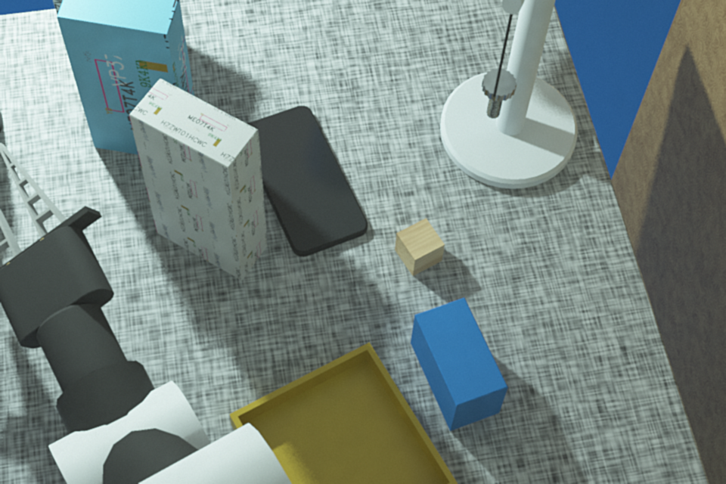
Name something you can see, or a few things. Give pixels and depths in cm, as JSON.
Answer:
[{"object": "bolt", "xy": [502, 90], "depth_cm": 85.8}, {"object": "box", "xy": [122, 60], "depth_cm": 99.0}]

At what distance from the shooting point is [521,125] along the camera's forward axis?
1113mm

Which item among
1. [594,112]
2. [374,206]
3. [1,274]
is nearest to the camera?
[1,274]

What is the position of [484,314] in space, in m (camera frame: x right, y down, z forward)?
(0.103, 0.061, 1.048)

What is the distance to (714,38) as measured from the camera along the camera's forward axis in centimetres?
130.5

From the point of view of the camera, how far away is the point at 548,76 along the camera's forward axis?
117.1 cm

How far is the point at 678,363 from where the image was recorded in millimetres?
1550

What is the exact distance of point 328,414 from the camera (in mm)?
997

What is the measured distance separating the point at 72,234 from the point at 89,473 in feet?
0.621

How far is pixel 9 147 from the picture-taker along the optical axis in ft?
3.657

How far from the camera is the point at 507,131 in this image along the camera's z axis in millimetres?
1116

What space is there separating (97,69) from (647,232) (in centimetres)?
83.7

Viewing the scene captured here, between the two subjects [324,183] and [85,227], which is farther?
[324,183]

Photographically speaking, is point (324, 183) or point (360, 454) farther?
point (324, 183)

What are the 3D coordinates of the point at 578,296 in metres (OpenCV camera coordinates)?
(0.185, 0.046, 1.059)

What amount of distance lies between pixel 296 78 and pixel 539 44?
0.258m

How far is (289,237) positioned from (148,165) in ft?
0.504

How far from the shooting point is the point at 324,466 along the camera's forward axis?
976 mm
